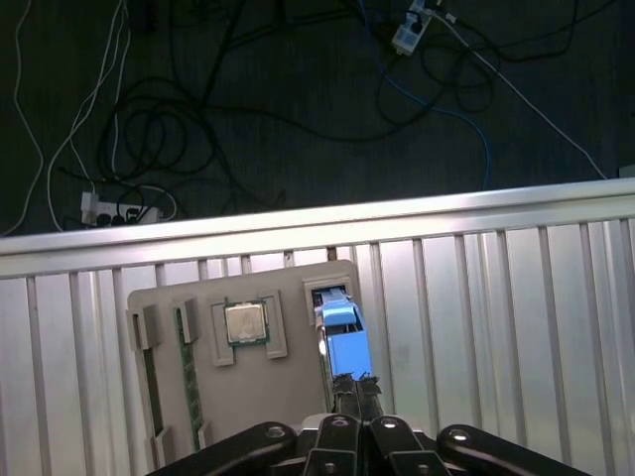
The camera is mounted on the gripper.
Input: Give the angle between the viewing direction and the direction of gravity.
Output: approx. 2 degrees
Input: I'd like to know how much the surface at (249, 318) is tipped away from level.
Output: approx. 3 degrees
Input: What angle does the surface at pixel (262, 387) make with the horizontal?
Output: approx. 1 degree
